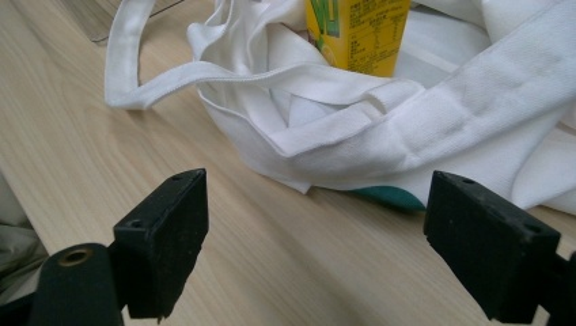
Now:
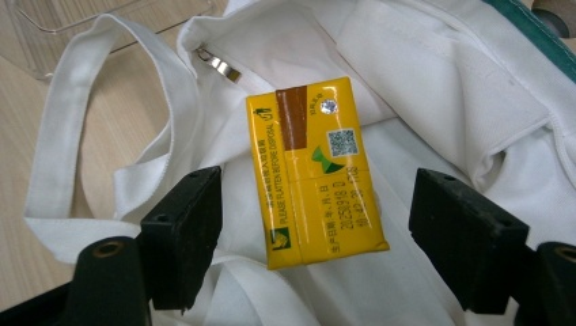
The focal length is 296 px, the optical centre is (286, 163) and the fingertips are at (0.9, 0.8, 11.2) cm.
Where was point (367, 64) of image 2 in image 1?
out of view
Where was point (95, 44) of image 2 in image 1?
[142, 0]
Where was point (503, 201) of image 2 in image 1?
out of view
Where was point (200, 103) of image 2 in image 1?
out of view
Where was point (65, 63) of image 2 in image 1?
[121, 15]
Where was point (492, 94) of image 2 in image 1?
out of view
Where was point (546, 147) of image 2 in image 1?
out of view
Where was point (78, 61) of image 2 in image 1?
[130, 14]
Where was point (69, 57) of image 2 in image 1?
[123, 11]
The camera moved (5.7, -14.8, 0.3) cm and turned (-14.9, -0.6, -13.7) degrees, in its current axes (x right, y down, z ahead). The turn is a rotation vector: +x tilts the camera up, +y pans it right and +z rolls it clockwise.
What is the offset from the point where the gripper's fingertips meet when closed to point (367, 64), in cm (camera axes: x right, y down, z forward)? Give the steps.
In image 1: out of view, so can't triangulate
Depth ≈ 20.5 cm
Right of the camera = (x - centre x) * depth / focal length = (367 - 286) * 20.5 / 296 = 5.6 cm
Down from the camera = (y - centre y) * depth / focal length = (64 - 163) * 20.5 / 296 = -6.9 cm
Offset = (right, down, depth) - fingertips = (5.6, -6.9, 20.5) - (0.9, 0.8, 11.2) = (4.7, -7.7, 9.3) cm
Between the fingers? no
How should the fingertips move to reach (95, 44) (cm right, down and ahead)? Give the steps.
In image 1: (142, 0)
Lens distortion: small
Without the rotation = (142, 0) rotated by (14.9, 0.6, 13.7) degrees = (176, -158)
Shift in y = -158 - 44 = -202 px
Pixels from centre = -158 - 163 = -321 px
Depth = (focal length * move down - pixels from centre * move ahead) / shift = (296 * (-14.8) - (-321) * 0.3) / (-202) = (-4380.8 - (-96.3)) / (-202) = -4284.5 / (-202) = 21.2 cm
Right of the camera ≈ -13.9 cm
Down from the camera ≈ -8.7 cm
Offset = (right, down, depth) - fingertips = (-13.9, -8.7, 21.2) - (0.9, 0.8, 11.2) = (-14.8, -9.5, 10.0) cm
Between the fingers? no
